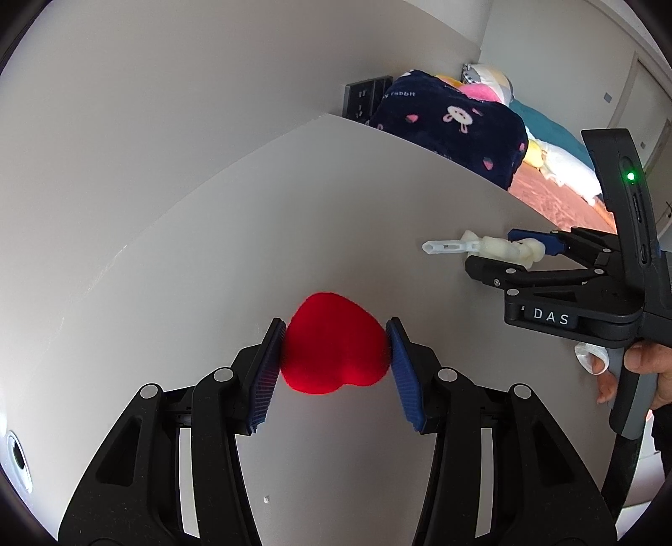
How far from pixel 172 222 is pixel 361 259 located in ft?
0.524

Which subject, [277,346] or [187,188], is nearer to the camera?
[277,346]

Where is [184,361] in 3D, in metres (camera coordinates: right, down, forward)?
(-0.090, 0.055, 0.126)

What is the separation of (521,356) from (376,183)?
196mm

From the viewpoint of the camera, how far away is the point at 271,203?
0.206 meters

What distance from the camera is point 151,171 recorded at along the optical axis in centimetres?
16.0

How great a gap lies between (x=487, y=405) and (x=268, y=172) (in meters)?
0.244

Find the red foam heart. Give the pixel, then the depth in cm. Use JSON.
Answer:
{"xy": [334, 351], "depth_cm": 9.6}

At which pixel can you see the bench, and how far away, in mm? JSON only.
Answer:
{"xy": [294, 202], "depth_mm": 209}

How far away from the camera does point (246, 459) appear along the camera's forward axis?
101mm

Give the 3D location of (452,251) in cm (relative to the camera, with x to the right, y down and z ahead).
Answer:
(8.1, -1.2, 16.9)

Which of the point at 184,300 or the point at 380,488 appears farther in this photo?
the point at 184,300

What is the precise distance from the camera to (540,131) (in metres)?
1.047

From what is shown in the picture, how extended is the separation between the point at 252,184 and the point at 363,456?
0.226 m

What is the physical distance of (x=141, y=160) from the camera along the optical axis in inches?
5.71

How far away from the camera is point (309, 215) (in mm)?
201

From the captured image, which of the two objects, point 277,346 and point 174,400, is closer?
point 174,400

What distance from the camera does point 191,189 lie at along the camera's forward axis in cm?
20.7

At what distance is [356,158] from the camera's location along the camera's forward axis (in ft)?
0.845
